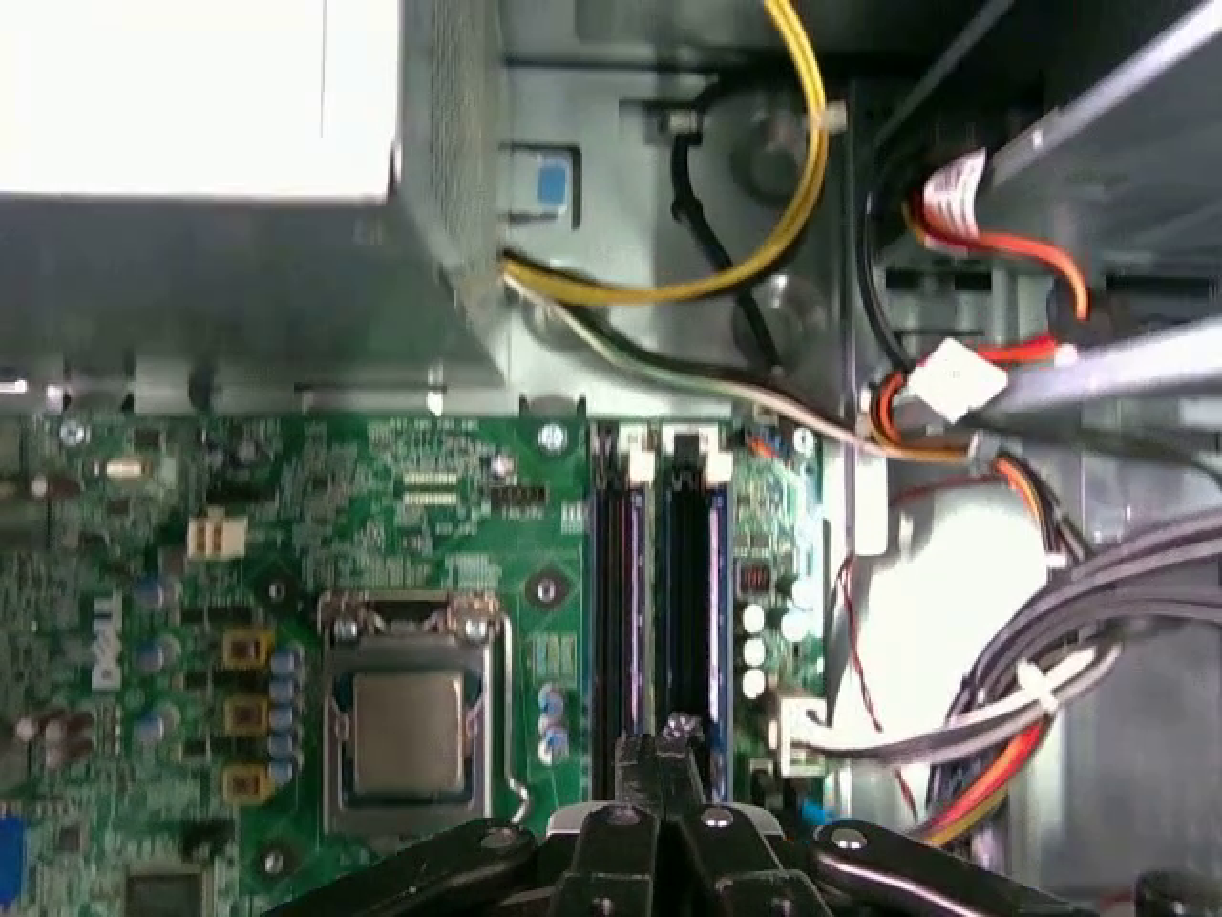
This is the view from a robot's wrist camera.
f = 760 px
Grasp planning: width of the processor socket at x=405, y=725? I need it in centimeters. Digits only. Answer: 3.0
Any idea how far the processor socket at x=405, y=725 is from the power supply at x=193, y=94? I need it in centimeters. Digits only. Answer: 17.1
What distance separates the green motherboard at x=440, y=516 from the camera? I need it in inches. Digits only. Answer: 8.4
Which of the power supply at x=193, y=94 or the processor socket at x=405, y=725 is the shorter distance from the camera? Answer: power supply
